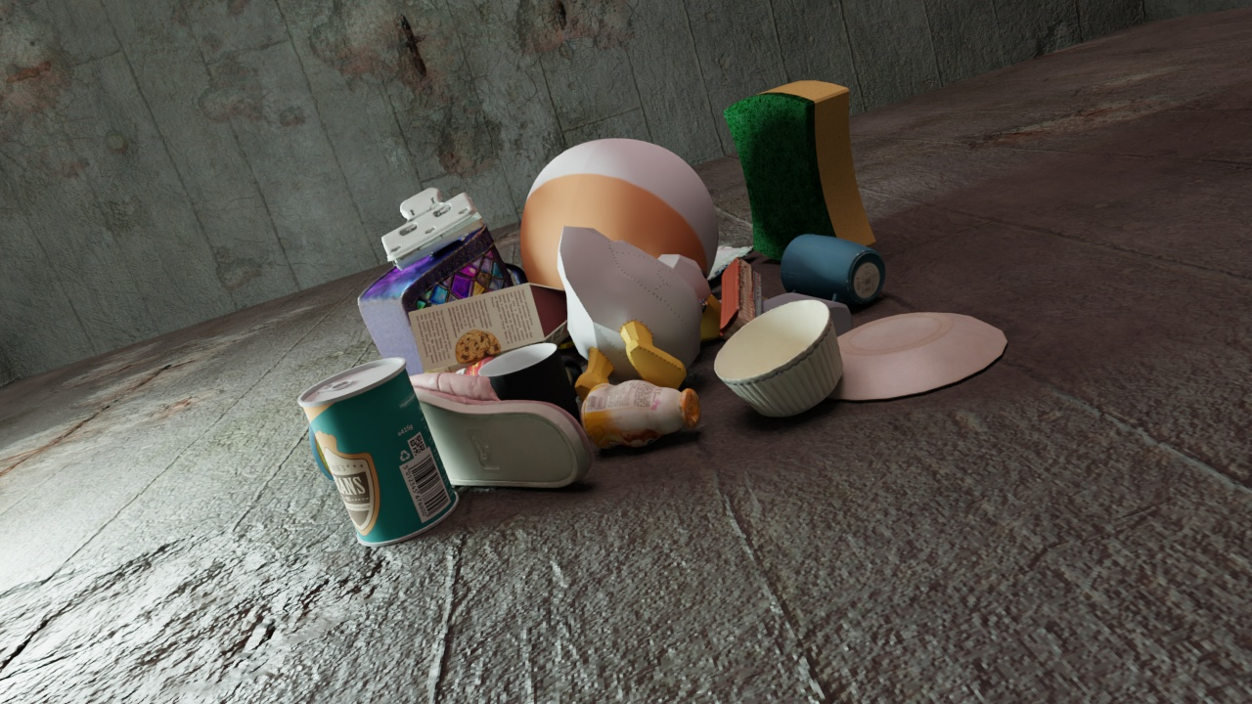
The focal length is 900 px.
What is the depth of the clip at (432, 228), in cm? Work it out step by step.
Edges: (382, 245), (472, 200)
True size across the line of sight ≈ 12.9 cm
Apparent size = √((472 − 382)² + (245 − 200)²) = 101 px
Distance = focal length × true size ÷ apparent size = 900 × 12.9 ÷ 101 = 115.0 cm
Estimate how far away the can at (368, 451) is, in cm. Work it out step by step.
Edges: (344, 370), (410, 537)
True size across the line of sight ≈ 16.5 cm
Apparent size = √((410 − 344)² + (537 − 370)²) = 180 px
Distance = focal length × true size ÷ apparent size = 900 × 16.5 ÷ 180 = 82.5 cm
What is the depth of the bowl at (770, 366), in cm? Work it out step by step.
Edges: (713, 363), (842, 363)
True size across the line of sight ≈ 11.7 cm
Apparent size = 842 − 713 = 129 px
Distance = focal length × true size ÷ apparent size = 900 × 11.7 ÷ 129 = 81.6 cm
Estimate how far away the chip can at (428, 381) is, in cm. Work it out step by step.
Edges: (306, 419), (486, 379)
True size across the line of sight ≈ 20.5 cm
Apparent size = √((486 − 306)² + (419 − 379)²) = 184 px
Distance = focal length × true size ÷ apparent size = 900 × 20.5 ÷ 184 = 100.3 cm
